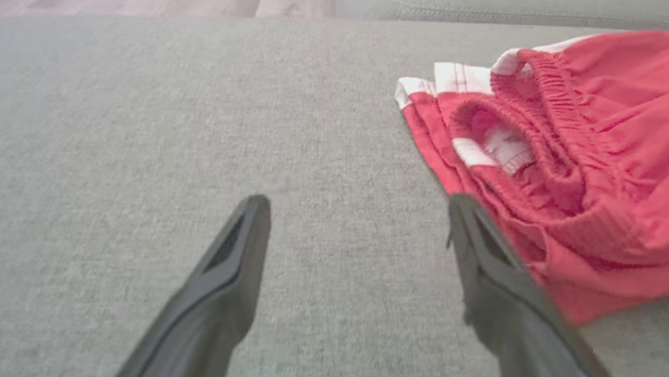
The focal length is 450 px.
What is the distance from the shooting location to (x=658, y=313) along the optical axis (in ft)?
0.520

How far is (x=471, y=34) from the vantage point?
36.6cm

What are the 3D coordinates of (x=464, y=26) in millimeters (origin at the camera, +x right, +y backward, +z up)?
(114, -388, 143)

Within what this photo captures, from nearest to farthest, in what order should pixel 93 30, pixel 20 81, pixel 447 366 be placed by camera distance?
pixel 447 366
pixel 20 81
pixel 93 30

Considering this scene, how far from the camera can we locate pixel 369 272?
0.169 metres

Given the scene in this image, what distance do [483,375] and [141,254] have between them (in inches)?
5.06

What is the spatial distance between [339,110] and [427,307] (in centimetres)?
12.8

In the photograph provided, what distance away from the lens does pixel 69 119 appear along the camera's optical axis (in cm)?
24.0

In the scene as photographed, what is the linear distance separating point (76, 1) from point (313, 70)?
1.557 metres

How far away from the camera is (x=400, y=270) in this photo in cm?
17.0

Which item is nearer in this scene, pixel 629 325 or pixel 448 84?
pixel 629 325

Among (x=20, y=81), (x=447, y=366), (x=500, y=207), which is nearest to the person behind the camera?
(x=447, y=366)

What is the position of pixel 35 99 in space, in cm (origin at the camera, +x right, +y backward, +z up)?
(-16.9, -25.8, 5.0)

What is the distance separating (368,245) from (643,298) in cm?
10.0

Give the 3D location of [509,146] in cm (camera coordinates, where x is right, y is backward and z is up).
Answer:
(7.9, -20.0, 1.9)

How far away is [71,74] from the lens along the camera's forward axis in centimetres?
28.4

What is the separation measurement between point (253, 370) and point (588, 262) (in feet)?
0.381

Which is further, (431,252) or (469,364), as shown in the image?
(431,252)

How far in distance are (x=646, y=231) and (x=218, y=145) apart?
18.2 cm

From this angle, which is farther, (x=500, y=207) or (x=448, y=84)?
(x=448, y=84)

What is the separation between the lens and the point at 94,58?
12.03 inches

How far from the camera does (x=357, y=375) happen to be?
142 millimetres

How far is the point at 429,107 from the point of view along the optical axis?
0.770 feet
